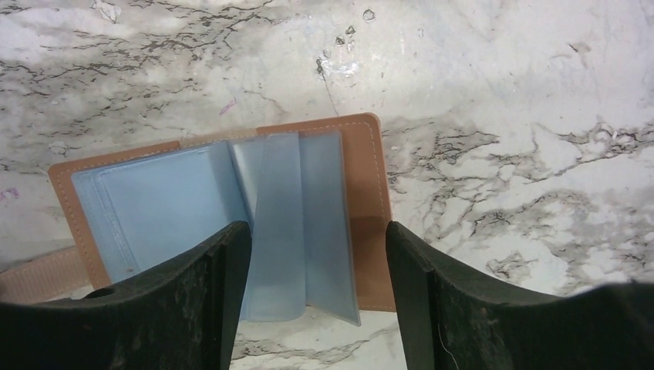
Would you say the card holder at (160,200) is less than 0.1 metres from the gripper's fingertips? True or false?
true

